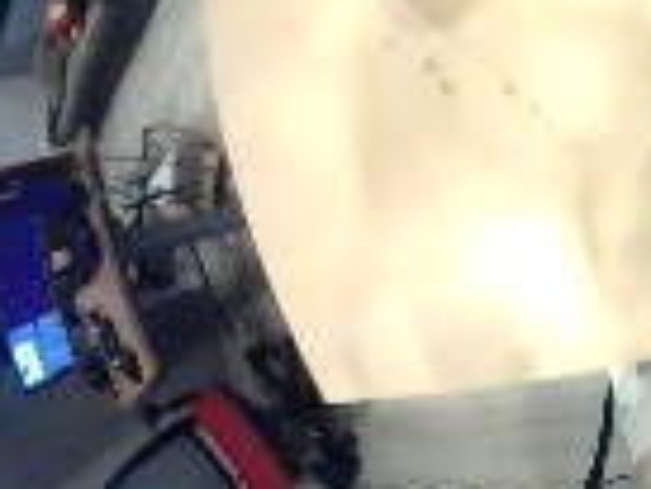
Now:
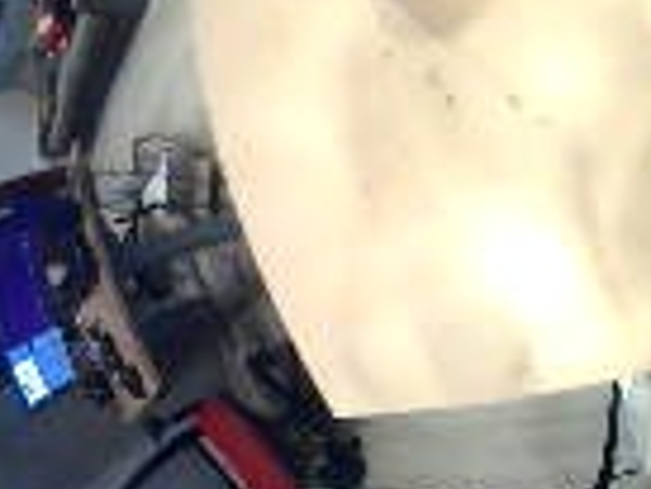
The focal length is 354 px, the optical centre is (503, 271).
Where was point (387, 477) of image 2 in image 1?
[382, 476]
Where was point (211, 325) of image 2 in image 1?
[211, 315]
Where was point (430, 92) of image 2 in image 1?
[430, 83]
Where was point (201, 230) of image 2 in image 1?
[205, 220]
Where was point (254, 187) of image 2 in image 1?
[257, 175]
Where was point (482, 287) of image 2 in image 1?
[477, 275]
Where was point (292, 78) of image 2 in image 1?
[298, 67]
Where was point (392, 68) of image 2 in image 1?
[394, 60]
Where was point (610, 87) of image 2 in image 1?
[607, 81]
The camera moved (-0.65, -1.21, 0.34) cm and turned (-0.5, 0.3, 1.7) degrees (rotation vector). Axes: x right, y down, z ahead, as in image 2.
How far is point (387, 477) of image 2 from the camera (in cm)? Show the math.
In image 1: (382, 476)
Lens distortion: too large to triangulate
Depth: about 152.3 cm
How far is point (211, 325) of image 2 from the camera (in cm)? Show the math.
In image 1: (211, 315)
Lens distortion: too large to triangulate
Depth: about 160.4 cm
